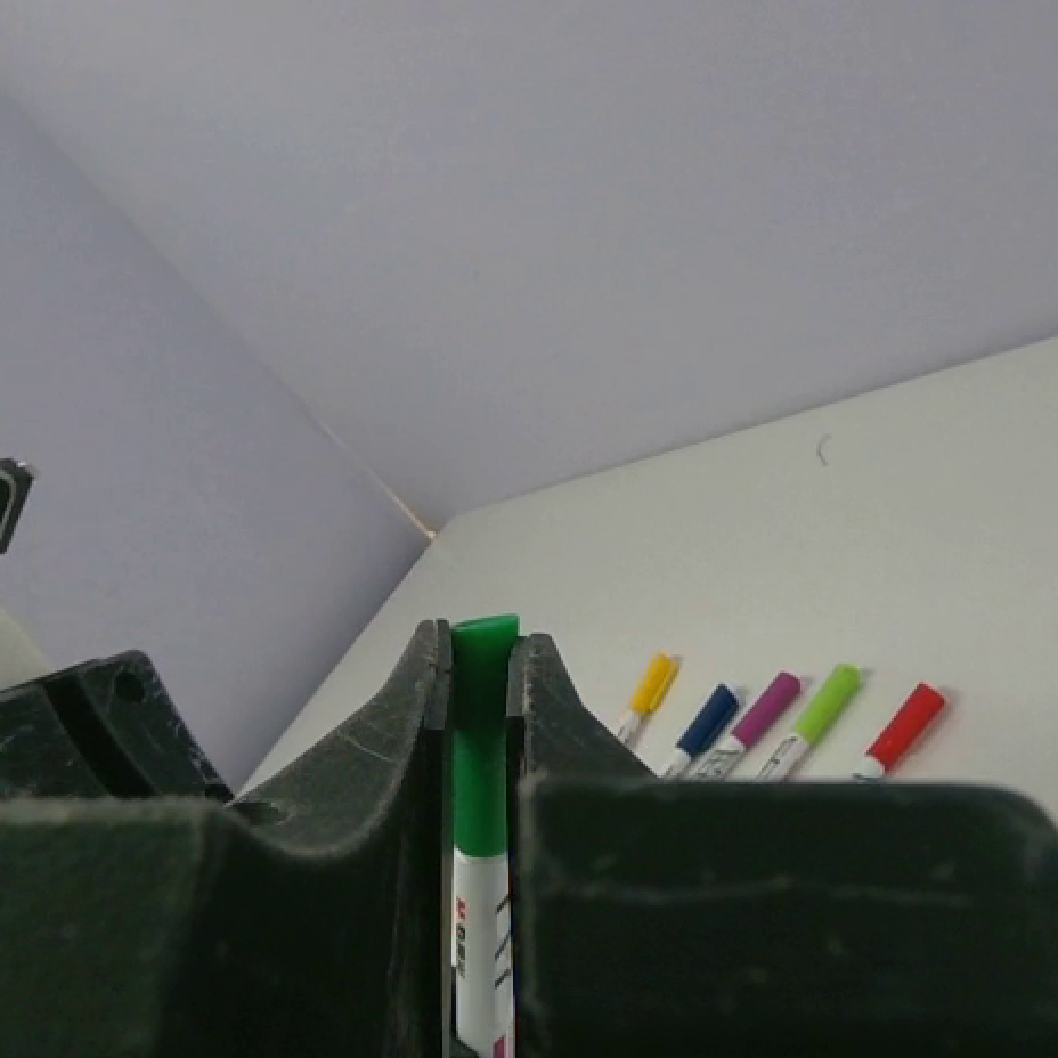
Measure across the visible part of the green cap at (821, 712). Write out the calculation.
Actual size ≈ 4.1 cm
Endpoints: (802, 738), (854, 669)
Size in the image = √((854 − 802)² + (738 − 669)²) = 86 px
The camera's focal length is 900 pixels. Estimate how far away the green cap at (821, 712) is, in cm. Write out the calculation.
Distance = focal length × actual size ÷ size in the image = 900 × 4.1 ÷ 86 = 42.9 cm
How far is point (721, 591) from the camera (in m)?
0.544
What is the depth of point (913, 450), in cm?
52.4
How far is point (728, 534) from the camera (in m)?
0.587
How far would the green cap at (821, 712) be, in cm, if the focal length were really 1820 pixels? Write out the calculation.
Distance = focal length × actual size ÷ size in the image = 1820 × 4.1 ÷ 86 = 86.8 cm
